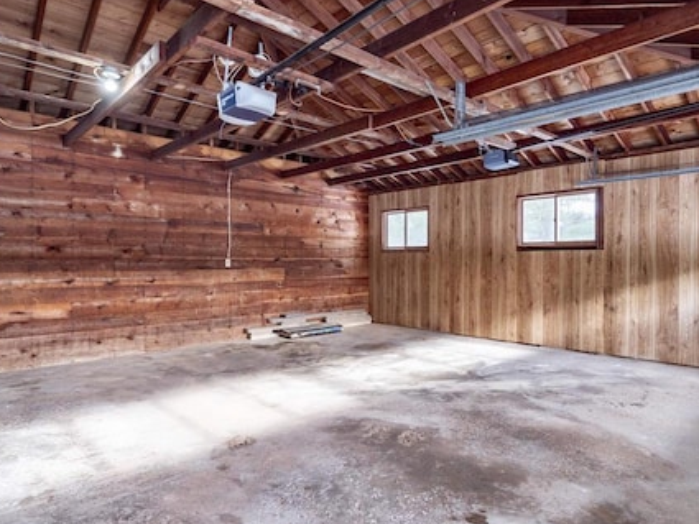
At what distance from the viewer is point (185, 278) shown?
283 inches

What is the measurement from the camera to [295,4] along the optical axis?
4181mm

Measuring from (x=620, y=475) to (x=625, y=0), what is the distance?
10.00 ft

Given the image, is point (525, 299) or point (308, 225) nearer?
point (525, 299)

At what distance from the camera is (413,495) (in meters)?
2.44

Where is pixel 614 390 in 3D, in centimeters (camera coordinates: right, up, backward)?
(266, -129, -423)

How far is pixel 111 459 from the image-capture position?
3.10 metres

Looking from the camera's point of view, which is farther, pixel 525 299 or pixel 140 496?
pixel 525 299

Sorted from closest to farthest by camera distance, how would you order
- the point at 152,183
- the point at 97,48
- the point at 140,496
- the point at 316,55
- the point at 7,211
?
the point at 140,496 < the point at 316,55 < the point at 97,48 < the point at 7,211 < the point at 152,183

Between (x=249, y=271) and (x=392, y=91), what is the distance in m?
3.97

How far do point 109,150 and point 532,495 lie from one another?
6612 millimetres

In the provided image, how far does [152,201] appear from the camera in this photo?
272 inches

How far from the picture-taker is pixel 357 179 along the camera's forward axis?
27.4ft

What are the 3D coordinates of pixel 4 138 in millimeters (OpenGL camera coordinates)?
(-4054, 1457, -5841)

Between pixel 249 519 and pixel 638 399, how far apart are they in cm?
357

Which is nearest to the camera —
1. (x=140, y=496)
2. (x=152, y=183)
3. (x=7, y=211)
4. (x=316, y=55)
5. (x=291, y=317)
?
(x=140, y=496)

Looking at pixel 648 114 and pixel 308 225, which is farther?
pixel 308 225

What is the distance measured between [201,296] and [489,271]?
4676 millimetres

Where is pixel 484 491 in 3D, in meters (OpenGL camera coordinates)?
(0.76, -1.29, -2.44)

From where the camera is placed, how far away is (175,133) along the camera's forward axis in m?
7.20

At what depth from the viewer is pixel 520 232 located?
274 inches

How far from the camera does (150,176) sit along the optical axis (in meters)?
6.90

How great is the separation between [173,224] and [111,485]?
16.0 feet
